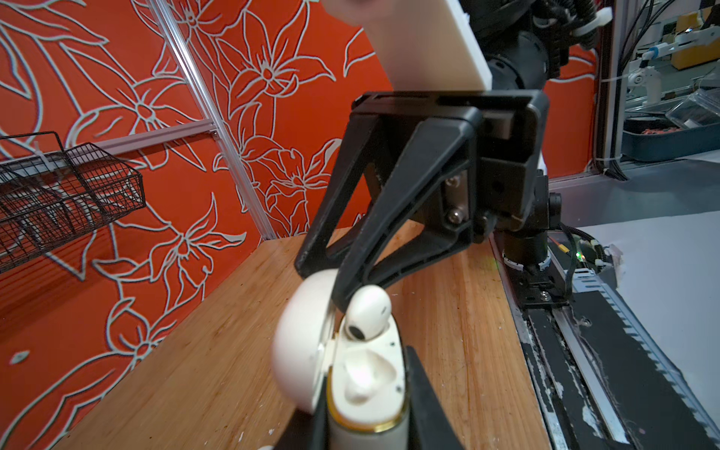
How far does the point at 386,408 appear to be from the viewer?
6.1cm

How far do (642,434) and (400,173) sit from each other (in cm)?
32.4

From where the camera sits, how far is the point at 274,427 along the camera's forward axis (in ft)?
1.069

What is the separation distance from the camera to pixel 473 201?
119mm

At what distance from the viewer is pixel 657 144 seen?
56.2cm

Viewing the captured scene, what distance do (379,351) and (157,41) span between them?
0.966 metres

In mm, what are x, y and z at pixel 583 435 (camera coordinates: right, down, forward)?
(202, 191, 234)

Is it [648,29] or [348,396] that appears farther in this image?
[648,29]

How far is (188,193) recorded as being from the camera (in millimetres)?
711

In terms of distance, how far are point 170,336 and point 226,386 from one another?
27.3 centimetres

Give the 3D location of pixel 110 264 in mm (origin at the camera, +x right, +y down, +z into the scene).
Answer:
(-541, 96, 533)

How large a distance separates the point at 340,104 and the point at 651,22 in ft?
2.127

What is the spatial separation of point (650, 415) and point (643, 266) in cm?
21.4

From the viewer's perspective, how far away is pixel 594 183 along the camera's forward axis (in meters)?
0.576

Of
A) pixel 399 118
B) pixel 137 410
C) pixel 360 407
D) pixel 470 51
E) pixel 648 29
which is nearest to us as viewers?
pixel 360 407

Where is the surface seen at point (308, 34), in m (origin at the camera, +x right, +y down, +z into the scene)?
(-0.147, -0.437, 0.647)

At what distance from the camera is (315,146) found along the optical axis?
77.8 cm

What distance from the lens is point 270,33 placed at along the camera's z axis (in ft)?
2.192

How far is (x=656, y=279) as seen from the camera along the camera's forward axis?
0.337 m

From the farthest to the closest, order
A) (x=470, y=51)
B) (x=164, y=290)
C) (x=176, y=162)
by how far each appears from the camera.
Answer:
(x=176, y=162) → (x=164, y=290) → (x=470, y=51)

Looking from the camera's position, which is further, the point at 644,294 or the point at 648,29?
the point at 648,29

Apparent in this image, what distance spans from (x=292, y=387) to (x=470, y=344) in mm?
343
